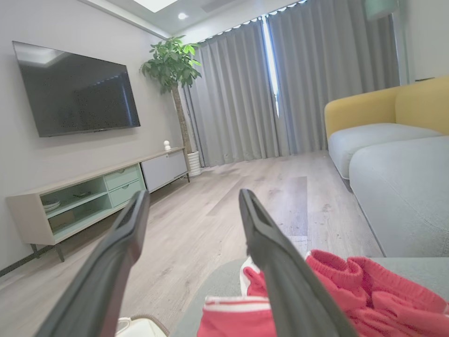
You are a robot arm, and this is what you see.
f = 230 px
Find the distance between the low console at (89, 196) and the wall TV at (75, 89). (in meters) 0.995
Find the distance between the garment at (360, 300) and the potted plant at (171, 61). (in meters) 3.241
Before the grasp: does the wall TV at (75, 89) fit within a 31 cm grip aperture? no
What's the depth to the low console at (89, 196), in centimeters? 188.3
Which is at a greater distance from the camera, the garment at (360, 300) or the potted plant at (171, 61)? potted plant
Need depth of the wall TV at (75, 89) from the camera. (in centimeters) 204.2
